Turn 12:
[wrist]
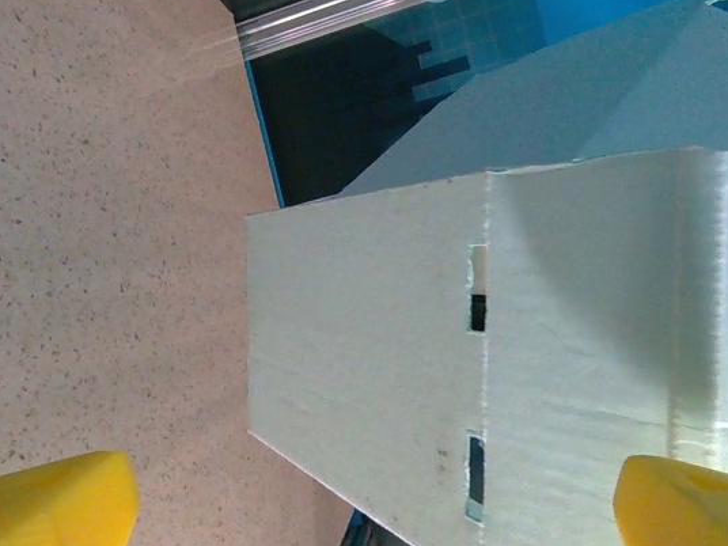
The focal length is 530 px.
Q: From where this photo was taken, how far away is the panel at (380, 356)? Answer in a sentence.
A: From the lens, the panel at (380, 356) is about 17.5 cm away.
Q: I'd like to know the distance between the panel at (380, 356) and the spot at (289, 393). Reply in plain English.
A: Straight-line distance, the panel at (380, 356) to the spot at (289, 393): 6.5 cm.
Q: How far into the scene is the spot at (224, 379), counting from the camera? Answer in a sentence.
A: Measured from the camera, the spot at (224, 379) is 44.4 cm away.
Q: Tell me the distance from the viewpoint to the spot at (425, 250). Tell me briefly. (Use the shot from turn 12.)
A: The camera depth at the spot at (425, 250) is 15.7 cm.
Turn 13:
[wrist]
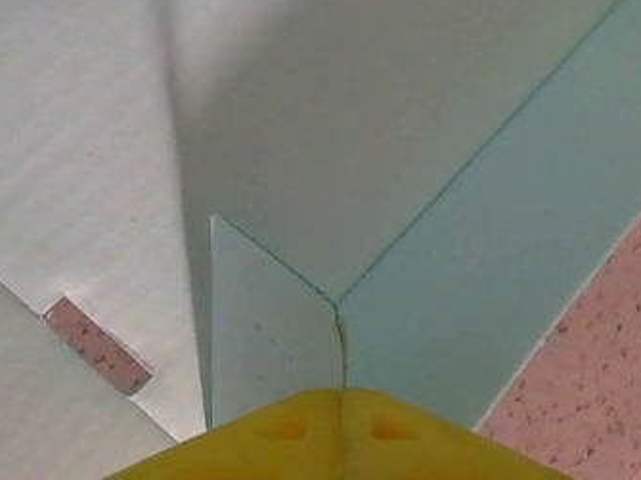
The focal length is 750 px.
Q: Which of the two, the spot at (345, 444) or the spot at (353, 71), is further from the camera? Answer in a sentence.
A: Comparing how far the spot at (345, 444) and the spot at (353, 71) are from the camera, the farther is the spot at (353, 71).
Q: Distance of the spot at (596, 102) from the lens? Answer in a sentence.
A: The spot at (596, 102) has a depth from the camera of 14.3 cm.
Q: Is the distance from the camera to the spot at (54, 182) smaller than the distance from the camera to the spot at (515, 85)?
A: Yes.
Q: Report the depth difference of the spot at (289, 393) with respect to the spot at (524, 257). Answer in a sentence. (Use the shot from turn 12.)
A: The extra depth of the spot at (289, 393) over the spot at (524, 257) is 9.3 cm.
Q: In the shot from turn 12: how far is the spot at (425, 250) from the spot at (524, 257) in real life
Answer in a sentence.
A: The direct distance between the spot at (524, 257) and the spot at (425, 250) works out to 3.4 cm.
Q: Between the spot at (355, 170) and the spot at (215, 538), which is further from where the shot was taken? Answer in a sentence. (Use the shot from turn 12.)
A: When the spot at (215, 538) and the spot at (355, 170) are compared by camera distance, the farther is the spot at (355, 170).
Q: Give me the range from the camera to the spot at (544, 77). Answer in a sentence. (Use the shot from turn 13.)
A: The camera is separated from the spot at (544, 77) by 15.2 cm.
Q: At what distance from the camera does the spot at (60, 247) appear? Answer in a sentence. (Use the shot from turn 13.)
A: From the look of it, the spot at (60, 247) is 12.5 cm from the camera.
